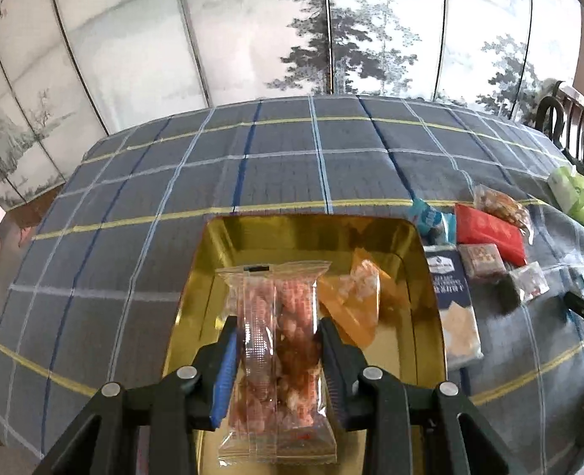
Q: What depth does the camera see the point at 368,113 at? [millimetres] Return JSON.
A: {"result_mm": 431}
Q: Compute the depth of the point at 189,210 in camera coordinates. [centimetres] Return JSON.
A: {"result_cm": 29.6}
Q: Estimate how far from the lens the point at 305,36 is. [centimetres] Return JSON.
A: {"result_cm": 70.7}
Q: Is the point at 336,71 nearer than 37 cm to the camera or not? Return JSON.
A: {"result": false}
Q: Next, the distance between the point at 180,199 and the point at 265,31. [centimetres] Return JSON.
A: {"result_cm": 77.9}
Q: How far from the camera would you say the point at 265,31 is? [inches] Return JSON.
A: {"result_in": 27.4}
